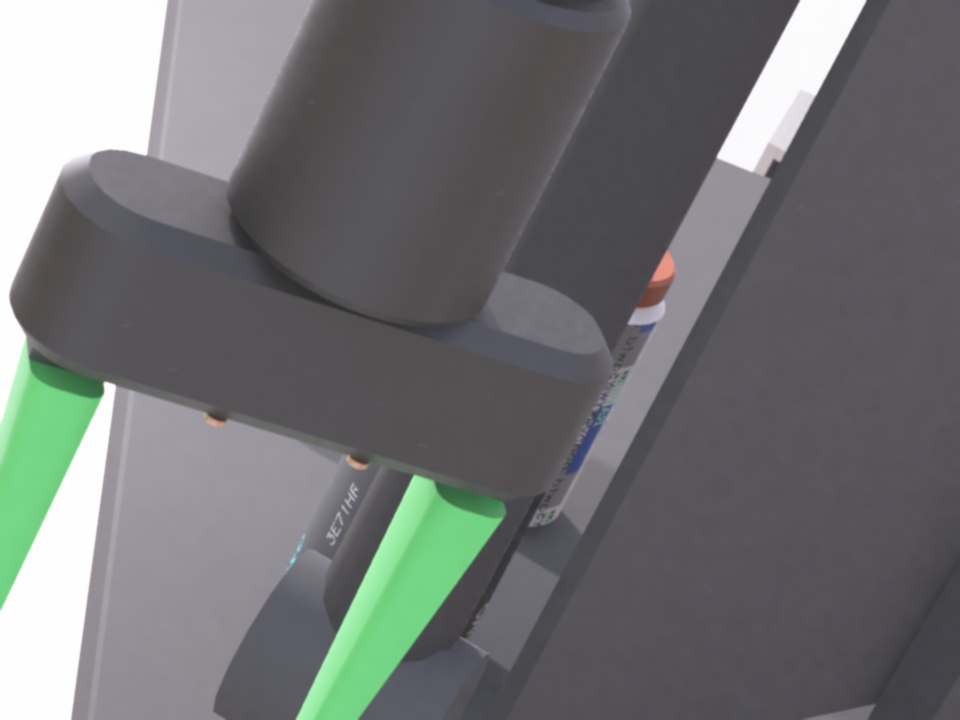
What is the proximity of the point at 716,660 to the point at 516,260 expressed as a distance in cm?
25.5

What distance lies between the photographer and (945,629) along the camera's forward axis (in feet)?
4.552

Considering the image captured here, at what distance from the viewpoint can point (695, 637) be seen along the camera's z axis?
4.186 feet

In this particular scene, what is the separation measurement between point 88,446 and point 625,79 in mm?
2286

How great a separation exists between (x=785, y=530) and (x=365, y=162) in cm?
57.8

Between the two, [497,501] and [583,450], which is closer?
[497,501]

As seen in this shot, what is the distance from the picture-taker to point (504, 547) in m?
1.142

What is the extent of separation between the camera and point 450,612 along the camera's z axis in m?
1.141

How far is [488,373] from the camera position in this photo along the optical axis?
75.7 cm

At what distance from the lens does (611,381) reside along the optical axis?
1.559 metres

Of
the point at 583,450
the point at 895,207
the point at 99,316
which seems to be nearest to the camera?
the point at 99,316

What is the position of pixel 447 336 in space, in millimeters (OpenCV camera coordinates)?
(-7, -5, 752)

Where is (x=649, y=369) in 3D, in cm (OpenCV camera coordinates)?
(8.7, 0.5, 180.3)

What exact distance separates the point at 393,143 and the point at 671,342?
1.135m

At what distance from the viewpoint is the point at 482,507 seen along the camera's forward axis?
78.8 centimetres

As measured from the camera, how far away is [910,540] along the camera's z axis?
134.4 centimetres

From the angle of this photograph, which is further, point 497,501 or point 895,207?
point 895,207

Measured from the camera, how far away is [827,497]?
1276mm

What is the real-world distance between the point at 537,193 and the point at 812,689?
661 millimetres

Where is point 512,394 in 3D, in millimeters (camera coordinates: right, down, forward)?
(7, 8, 761)

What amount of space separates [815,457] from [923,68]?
17.6cm

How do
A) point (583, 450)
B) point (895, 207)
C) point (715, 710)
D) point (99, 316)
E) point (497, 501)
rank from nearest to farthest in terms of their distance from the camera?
point (99, 316), point (497, 501), point (895, 207), point (715, 710), point (583, 450)

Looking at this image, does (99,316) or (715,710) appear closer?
(99,316)
